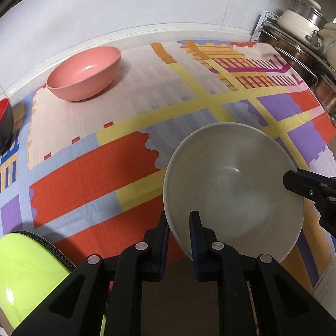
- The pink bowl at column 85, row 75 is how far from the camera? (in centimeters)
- Depth: 21.6 centimetres.
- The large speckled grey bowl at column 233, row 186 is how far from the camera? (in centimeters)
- Depth: 14.6 centimetres.
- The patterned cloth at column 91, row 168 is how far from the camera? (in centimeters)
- Depth: 16.4 centimetres.
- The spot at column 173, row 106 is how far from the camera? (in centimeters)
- Depth: 20.5 centimetres.
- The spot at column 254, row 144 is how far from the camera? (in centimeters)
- Depth: 13.0 centimetres.
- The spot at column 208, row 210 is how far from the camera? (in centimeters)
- Depth: 13.9 centimetres.
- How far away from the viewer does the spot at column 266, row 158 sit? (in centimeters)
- Around 12.8 centimetres.
